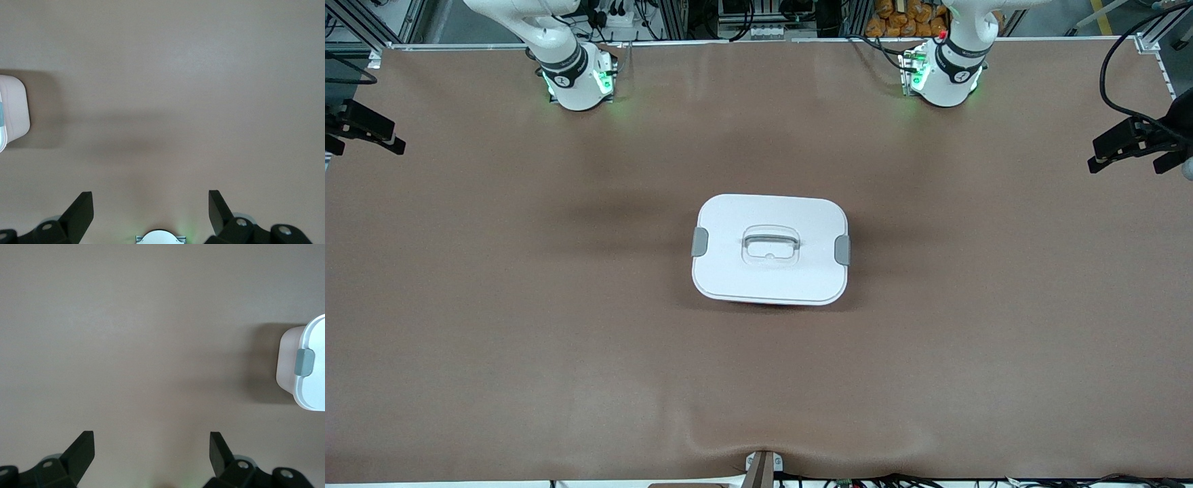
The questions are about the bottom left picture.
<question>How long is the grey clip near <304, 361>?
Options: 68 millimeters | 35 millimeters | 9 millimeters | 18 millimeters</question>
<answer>68 millimeters</answer>
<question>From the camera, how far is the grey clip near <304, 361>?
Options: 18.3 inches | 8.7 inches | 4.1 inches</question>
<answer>18.3 inches</answer>
